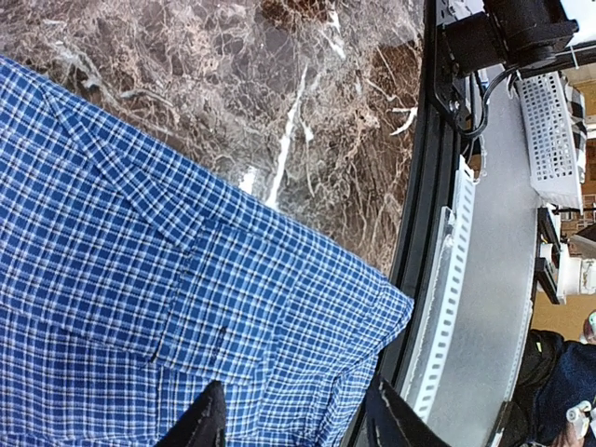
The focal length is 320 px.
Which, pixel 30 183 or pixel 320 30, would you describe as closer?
pixel 30 183

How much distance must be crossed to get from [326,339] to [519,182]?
0.496 metres

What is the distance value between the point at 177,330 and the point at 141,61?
12.4cm

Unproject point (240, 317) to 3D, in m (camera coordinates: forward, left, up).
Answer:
(0.135, 0.021, -0.040)

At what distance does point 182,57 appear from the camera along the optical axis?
140 millimetres

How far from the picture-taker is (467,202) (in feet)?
0.999

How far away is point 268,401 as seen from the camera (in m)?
0.150

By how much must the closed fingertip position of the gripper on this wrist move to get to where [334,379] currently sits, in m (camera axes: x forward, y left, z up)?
(0.084, -0.025, -0.039)

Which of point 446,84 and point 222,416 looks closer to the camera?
point 222,416

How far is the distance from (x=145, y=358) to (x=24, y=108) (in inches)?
4.49

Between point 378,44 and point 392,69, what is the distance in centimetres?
2.5

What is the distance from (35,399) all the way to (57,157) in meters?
0.100

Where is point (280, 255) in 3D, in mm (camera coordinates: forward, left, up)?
(149, 4, -14)

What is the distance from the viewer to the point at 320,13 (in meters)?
0.197

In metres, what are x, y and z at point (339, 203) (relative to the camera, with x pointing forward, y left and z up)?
(0.197, -0.031, 0.013)

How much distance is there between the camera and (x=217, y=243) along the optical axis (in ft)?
0.441

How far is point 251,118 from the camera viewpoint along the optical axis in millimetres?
163

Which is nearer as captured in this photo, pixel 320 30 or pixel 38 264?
pixel 38 264

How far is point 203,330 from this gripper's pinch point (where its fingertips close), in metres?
0.053

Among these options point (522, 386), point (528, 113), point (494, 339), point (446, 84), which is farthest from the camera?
point (522, 386)

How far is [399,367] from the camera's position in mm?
231

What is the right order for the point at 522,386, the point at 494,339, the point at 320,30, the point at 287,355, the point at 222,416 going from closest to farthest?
the point at 222,416 → the point at 287,355 → the point at 320,30 → the point at 494,339 → the point at 522,386

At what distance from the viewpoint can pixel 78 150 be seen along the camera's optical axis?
10.4cm

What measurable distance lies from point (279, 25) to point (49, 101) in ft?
0.468

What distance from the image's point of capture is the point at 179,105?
14.0 cm

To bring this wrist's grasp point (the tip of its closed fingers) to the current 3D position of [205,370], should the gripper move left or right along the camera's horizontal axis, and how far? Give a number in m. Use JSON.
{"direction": "left", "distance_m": 0.039}

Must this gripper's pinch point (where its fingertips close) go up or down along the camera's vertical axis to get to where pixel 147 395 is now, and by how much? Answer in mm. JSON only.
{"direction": "down", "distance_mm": 19}
